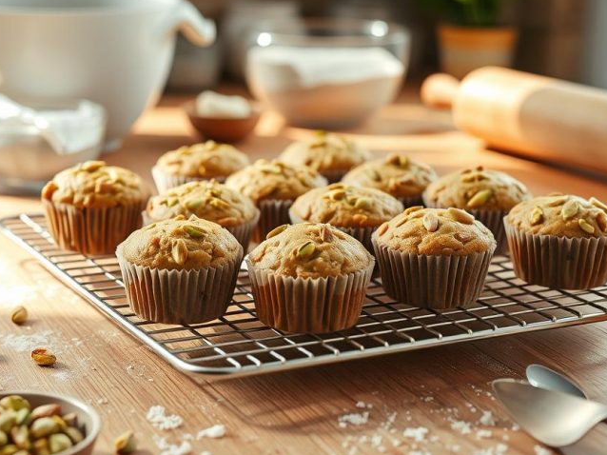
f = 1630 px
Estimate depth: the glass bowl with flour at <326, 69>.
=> Depth: 152 cm.
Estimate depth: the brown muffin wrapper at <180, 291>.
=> Depth: 92 cm.
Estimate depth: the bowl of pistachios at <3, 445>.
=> Depth: 78 cm.
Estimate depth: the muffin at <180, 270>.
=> Depth: 92 cm.
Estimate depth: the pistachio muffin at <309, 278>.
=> Depth: 90 cm.
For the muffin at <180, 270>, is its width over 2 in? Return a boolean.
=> True
